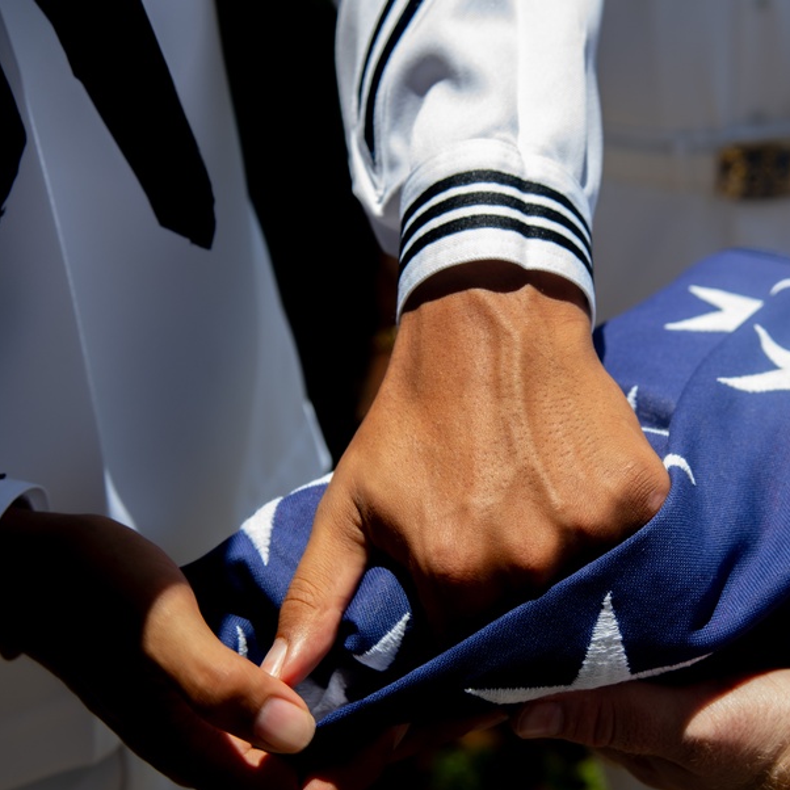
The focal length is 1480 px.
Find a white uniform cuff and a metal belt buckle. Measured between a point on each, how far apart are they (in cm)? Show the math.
White uniform cuff: pixel (494, 217), depth ~ 52.7 cm
Metal belt buckle: pixel (768, 168), depth ~ 82.4 cm
Gap across the image ~ 16.2 cm
Depth gap = 82.4 - 52.7 = 29.7 cm
Straight-line distance = sqrt(gap across the image**2 + depth gap**2) = sqrt(16.2**2 + 29.7**2) = 33.8 cm
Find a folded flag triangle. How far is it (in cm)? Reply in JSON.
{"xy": [776, 507], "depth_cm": 51.3}
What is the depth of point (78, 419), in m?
0.574
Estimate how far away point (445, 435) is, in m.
0.504
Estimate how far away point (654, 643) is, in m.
0.493
